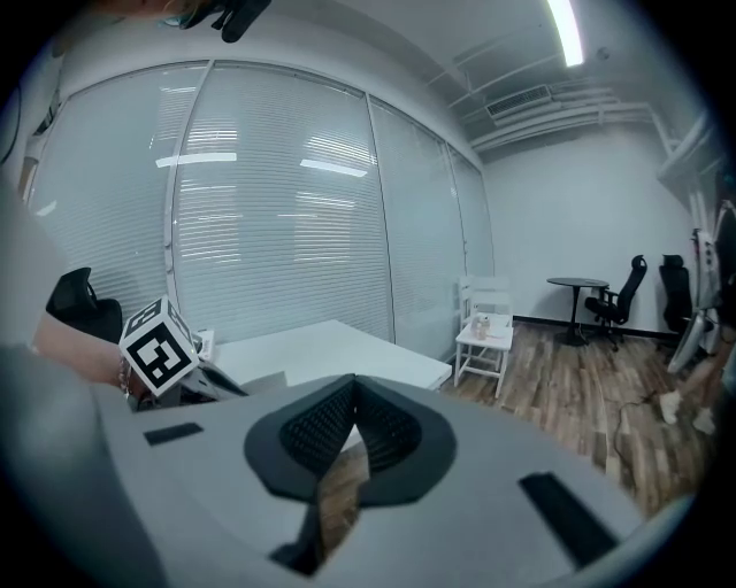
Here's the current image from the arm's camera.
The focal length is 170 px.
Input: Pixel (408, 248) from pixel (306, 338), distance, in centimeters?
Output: About 85.3 centimeters.
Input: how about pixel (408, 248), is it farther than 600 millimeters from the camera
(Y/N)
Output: Y.
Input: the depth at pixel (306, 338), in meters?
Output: About 0.611 meters.
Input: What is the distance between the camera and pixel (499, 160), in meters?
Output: About 1.811 meters.
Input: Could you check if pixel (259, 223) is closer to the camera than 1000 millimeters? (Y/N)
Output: Y.
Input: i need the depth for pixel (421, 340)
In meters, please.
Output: About 1.252 meters.
